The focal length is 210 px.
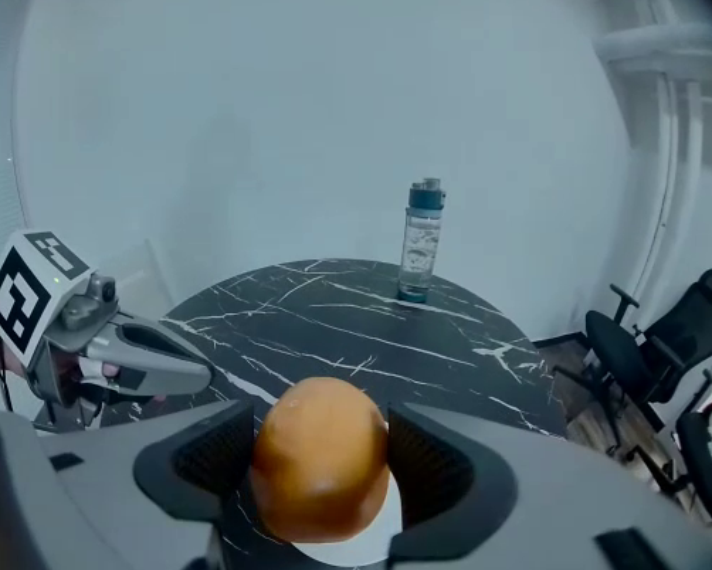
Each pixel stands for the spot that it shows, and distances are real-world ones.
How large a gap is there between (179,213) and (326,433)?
37.16 inches

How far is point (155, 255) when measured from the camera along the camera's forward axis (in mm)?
686

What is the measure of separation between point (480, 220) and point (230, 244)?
1019 millimetres

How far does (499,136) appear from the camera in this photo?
27.71 inches

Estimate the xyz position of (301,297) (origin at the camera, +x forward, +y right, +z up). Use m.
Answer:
(0.492, -0.128, -0.028)

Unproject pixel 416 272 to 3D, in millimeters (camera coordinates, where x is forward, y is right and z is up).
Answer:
(460, 130, 26)

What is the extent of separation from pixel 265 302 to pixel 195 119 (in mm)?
717

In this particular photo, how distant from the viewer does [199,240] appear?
0.706 m

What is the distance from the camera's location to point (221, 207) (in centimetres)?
67.6

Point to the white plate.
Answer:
(353,543)

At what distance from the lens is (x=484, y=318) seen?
440 millimetres

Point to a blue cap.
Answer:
(426, 199)

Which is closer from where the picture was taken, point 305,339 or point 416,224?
point 305,339

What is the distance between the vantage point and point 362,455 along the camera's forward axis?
6.9 centimetres

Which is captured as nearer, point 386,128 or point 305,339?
point 305,339

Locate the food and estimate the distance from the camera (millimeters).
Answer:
(321,478), 59 millimeters

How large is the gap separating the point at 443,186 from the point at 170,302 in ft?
4.155

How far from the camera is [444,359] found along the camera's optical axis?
333 millimetres

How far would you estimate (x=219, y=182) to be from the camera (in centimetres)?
63.6

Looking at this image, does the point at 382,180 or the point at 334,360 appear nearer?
the point at 334,360
